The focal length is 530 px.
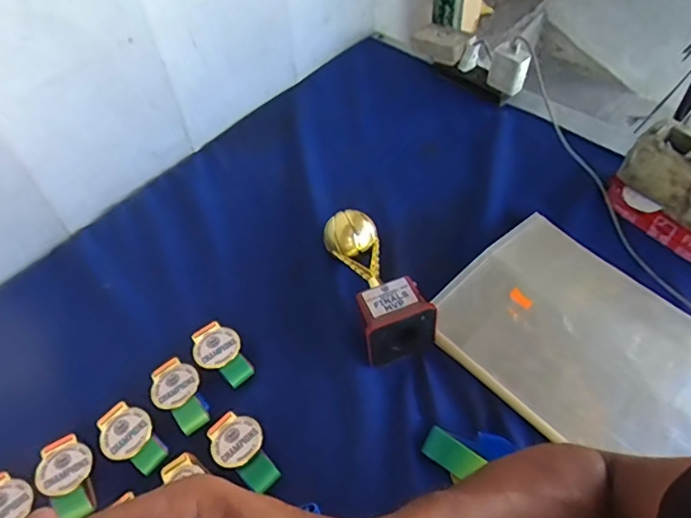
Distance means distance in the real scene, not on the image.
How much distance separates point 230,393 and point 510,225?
386 mm

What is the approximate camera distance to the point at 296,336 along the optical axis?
572mm

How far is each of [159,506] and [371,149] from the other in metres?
0.58

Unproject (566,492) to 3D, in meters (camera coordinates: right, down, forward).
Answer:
(0.129, 0.135, 0.310)

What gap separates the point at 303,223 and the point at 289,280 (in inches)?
3.38

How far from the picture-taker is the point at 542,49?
1771 millimetres

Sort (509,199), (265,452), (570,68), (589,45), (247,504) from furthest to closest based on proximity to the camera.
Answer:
(570,68) > (589,45) > (509,199) > (265,452) > (247,504)

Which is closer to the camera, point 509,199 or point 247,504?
point 247,504

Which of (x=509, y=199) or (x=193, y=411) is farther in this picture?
(x=509, y=199)

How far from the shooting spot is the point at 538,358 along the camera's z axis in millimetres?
528

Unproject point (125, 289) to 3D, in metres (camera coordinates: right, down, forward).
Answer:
(-0.257, 0.036, 0.623)

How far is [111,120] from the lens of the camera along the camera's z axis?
25.24 inches

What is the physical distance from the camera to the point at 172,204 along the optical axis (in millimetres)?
706

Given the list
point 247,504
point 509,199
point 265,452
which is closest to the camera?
point 247,504

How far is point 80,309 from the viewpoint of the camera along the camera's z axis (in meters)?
0.60

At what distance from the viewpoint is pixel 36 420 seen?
0.52m

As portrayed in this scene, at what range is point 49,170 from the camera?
23.96 inches

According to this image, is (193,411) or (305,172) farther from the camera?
(305,172)

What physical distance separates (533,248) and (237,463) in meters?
0.38

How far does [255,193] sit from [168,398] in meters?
0.29

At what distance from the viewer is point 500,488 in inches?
11.51

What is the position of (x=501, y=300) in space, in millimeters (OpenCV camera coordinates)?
(164, 44, 560)

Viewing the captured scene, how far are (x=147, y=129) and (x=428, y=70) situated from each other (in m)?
0.41
